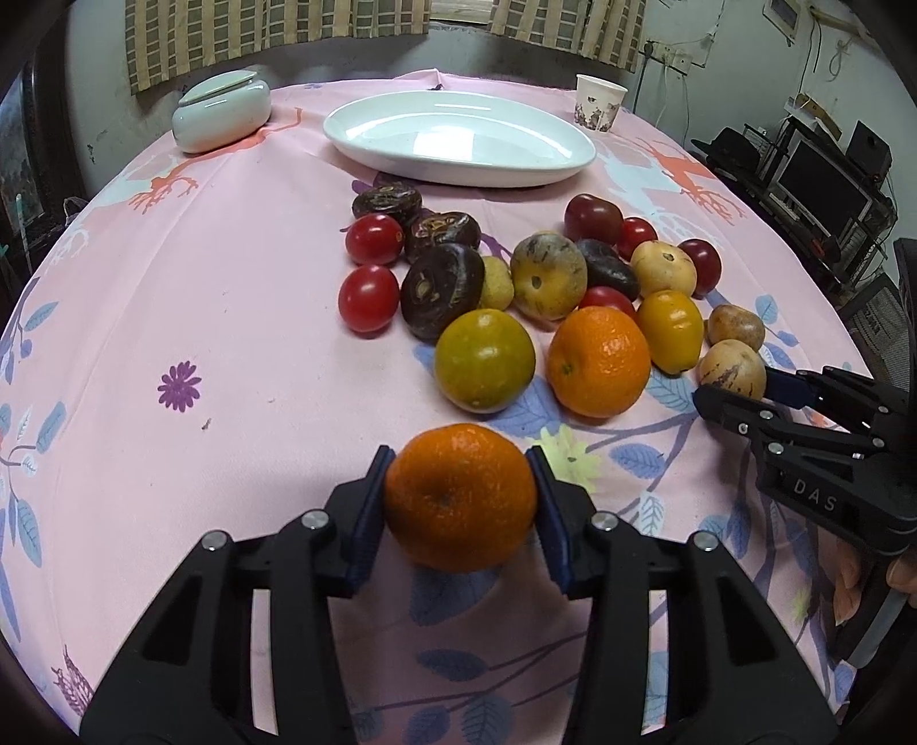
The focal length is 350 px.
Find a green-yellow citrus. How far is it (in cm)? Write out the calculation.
Location: (485, 360)
Opposite edges: (446, 398), (520, 324)
Size in pixels = sqrt((520 - 446)^2 + (398 - 324)^2) = 105 px
Physical size: about 3.8 cm
Depth = focal length * physical size / size in pixels = 350 * 3.8 / 105 = 12.7 cm
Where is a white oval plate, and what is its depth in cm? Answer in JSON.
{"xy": [459, 138], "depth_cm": 30.2}
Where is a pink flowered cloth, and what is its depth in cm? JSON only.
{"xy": [201, 321], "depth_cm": 15.0}
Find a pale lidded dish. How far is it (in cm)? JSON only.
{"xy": [222, 112], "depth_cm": 25.7}
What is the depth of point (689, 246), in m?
0.193
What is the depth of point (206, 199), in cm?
21.5
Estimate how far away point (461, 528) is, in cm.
8.4
